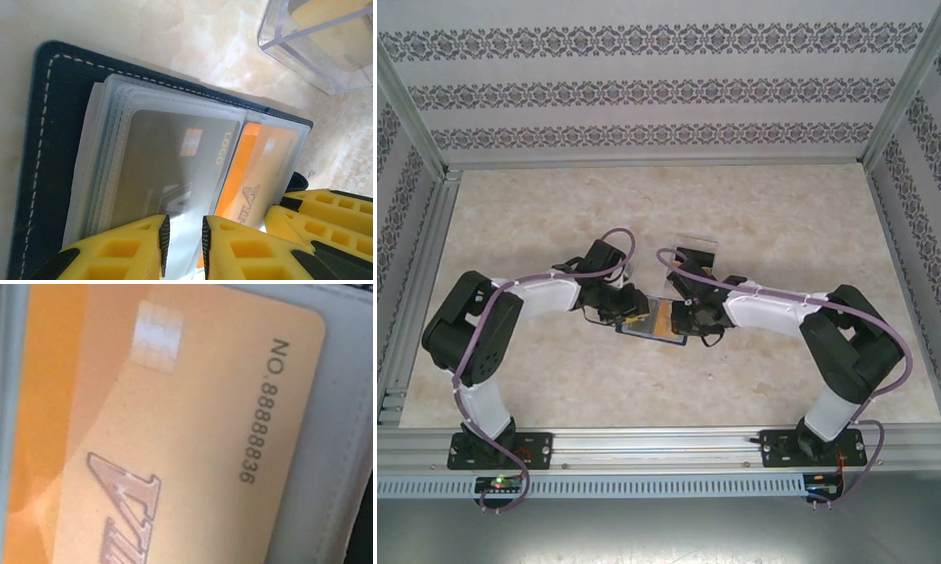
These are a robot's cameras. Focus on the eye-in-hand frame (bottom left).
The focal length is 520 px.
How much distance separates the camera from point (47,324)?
Roughly 9.8 cm from the viewpoint.
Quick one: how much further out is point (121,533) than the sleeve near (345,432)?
Just about 2.1 cm.
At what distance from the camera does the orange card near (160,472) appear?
9.5 cm.
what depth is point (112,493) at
It's roughly 10.0 cm from the lens.
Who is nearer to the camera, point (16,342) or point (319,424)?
Point (319,424) is closest.
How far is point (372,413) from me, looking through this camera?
Maybe 7.9 cm.
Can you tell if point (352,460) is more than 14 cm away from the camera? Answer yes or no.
No
